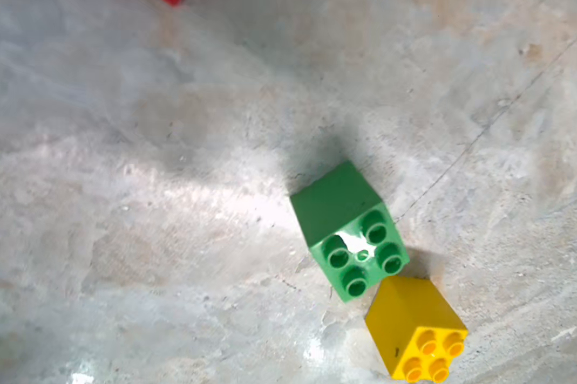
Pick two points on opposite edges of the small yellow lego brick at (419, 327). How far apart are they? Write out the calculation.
Real size ≈ 4.2 cm
Endpoints: (377, 347), (453, 311)
Size in the image = √((453 - 377)² + (347 - 311)²) = 84 px
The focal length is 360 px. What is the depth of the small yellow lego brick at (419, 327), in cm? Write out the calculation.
Distance from the camera = focal length × real size / size in the image = 360 × 4.2 / 84 = 18.0 cm
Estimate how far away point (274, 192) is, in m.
0.157
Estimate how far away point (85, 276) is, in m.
0.148
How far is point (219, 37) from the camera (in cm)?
12.6
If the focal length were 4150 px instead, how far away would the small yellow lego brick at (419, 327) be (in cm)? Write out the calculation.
Distance from the camera = focal length × real size / size in the image = 4150 × 4.2 / 84 = 207.5 cm
